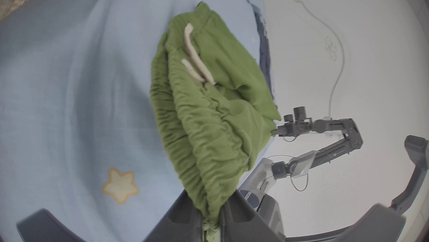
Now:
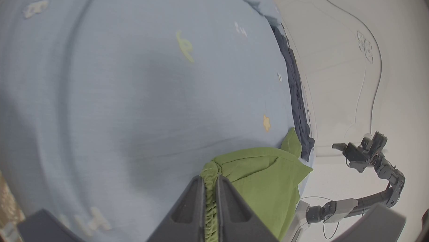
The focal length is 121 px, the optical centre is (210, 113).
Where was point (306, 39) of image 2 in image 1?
[281, 35]
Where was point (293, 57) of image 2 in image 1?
[267, 43]
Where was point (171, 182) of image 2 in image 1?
[186, 6]
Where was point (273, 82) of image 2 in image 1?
[247, 34]
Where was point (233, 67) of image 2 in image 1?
[223, 2]
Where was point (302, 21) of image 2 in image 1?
[282, 21]
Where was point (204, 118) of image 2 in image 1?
[206, 2]
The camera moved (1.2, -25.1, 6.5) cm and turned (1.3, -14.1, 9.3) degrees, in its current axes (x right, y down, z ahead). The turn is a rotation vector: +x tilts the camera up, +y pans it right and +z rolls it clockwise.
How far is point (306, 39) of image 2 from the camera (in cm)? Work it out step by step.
In image 1: (281, 35)
Lens distortion: too large to triangulate
Depth ≈ 66.7 cm
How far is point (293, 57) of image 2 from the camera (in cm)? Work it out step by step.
In image 1: (267, 43)
Lens distortion: too large to triangulate
Depth ≈ 63.5 cm
